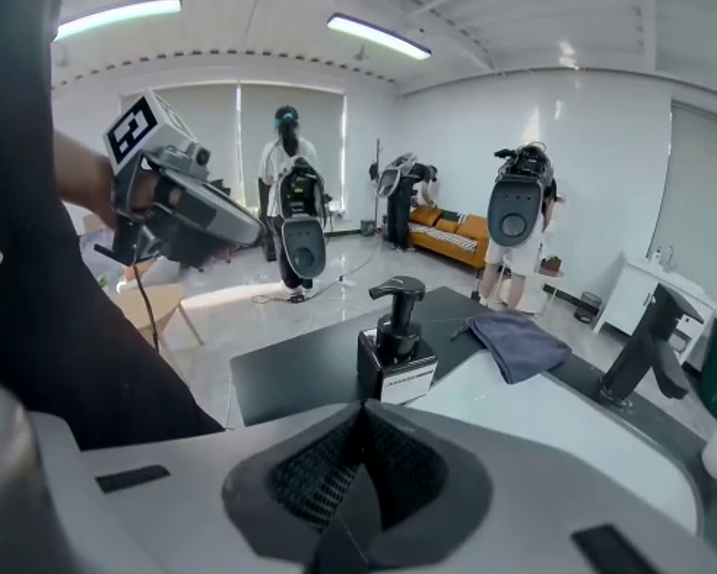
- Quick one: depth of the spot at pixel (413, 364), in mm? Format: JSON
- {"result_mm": 215}
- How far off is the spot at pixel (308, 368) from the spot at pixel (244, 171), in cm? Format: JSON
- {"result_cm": 344.6}
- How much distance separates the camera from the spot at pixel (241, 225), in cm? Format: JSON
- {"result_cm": 17.7}
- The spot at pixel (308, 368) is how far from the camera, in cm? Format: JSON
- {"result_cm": 28.0}
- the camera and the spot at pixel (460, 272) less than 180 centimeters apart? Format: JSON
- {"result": false}
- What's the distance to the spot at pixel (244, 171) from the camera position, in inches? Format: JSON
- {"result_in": 109.8}
